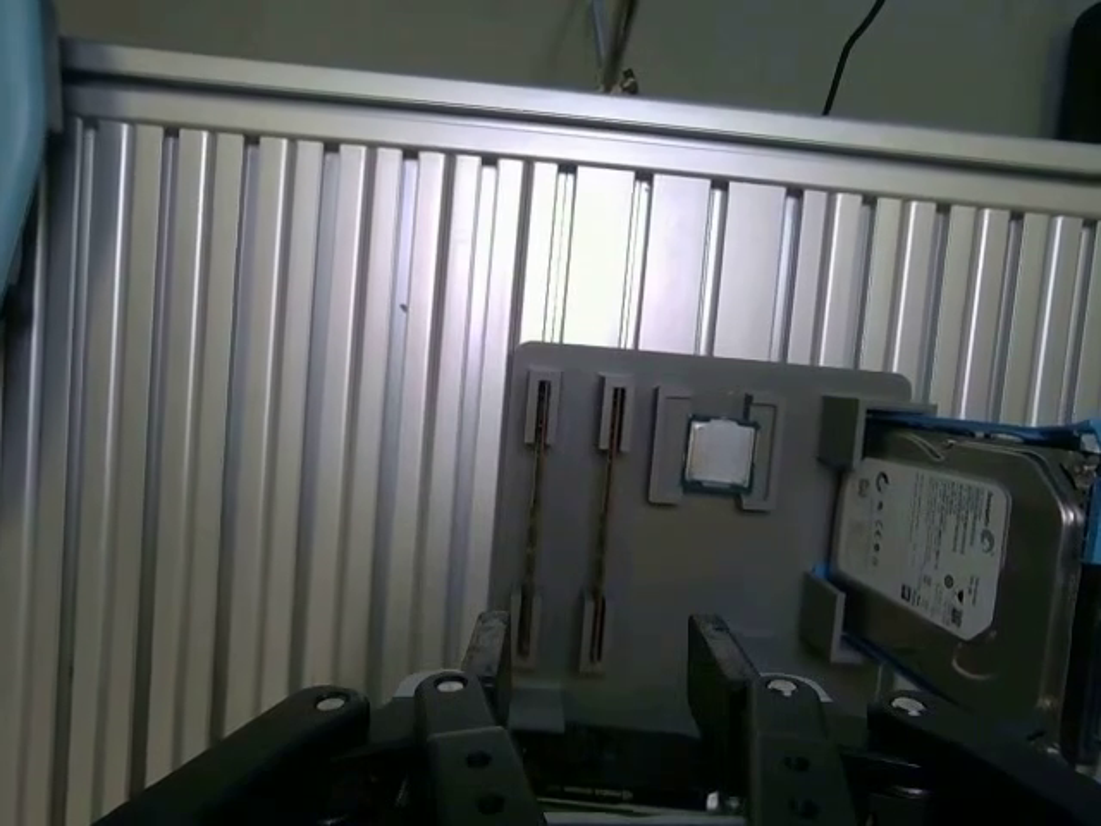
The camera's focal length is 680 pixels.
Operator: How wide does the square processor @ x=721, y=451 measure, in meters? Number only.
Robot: 0.033
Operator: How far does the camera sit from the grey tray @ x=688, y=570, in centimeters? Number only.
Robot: 35.0
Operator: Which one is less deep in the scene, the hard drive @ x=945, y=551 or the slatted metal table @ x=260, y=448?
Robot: hard drive
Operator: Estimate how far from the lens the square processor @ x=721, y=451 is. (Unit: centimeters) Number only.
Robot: 33.6
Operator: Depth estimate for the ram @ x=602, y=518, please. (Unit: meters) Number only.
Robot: 0.345
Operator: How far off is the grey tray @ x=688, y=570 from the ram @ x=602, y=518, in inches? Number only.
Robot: 2.1
